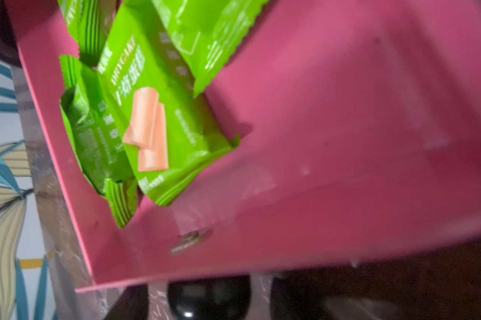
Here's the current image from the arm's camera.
Distance from the end of the fingers to the packet at pixel column 173, row 139, please.
A: 5.4 cm
B: 10.5 cm
C: 20.3 cm
A
